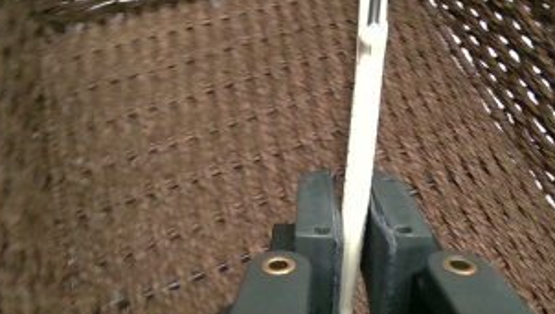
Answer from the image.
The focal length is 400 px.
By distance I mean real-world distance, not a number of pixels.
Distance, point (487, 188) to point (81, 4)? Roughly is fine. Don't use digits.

ten inches

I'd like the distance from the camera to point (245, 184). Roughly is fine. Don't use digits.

eight inches

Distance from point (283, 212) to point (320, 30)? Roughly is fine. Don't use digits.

five inches

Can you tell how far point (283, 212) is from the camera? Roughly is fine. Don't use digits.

eight inches

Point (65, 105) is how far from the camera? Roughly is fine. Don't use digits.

nine inches

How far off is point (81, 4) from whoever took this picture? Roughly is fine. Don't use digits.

ten inches

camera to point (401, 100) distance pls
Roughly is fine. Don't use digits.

nine inches

